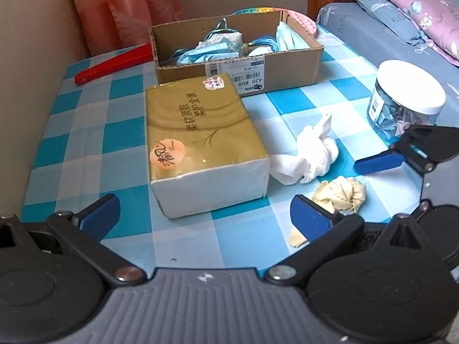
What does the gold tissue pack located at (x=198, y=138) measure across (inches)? ~3.6 in
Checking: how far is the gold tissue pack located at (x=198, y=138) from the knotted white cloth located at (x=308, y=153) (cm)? ~10.6 cm
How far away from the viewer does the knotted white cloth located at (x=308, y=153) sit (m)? ~0.234 m
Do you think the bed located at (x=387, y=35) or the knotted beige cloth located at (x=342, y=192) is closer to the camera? the knotted beige cloth
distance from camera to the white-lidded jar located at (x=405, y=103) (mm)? ~224 mm
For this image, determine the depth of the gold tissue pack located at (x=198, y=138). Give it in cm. ~21.8 cm
